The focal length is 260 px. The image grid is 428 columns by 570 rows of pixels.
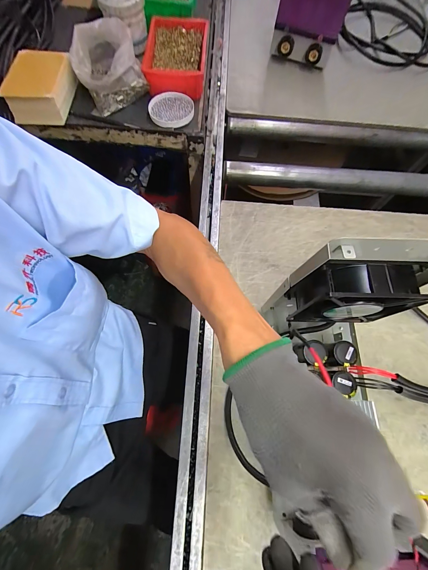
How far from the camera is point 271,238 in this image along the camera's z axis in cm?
49.3

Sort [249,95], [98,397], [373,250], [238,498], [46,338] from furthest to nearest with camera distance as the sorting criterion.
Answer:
1. [249,95]
2. [98,397]
3. [238,498]
4. [46,338]
5. [373,250]

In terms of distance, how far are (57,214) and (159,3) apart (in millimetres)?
629

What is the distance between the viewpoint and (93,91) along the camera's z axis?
0.528 metres

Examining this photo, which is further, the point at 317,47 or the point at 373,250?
the point at 317,47

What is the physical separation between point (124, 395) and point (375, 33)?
114.4 cm

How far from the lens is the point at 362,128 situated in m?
0.612

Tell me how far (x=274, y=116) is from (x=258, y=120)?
0.037m

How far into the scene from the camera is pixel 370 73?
66.7 centimetres

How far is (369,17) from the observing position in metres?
0.708

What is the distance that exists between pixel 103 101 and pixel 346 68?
0.612 metres

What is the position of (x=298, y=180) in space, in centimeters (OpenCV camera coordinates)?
(19.3, -23.9, 58.1)

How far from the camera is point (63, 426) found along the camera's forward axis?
33.8cm

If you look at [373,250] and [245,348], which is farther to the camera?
[373,250]

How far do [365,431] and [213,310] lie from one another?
134mm

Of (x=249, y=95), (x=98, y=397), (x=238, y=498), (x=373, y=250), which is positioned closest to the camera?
(x=373, y=250)

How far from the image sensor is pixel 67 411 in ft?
1.094

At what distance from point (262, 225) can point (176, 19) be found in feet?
1.659

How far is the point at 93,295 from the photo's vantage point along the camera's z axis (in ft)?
1.033

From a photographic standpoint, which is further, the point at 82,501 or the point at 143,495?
the point at 143,495

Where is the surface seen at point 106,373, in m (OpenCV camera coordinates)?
(-0.198, 0.162, 0.468)

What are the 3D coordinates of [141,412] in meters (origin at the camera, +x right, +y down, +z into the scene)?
(-0.151, 0.266, 0.534)

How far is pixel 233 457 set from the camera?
367 millimetres
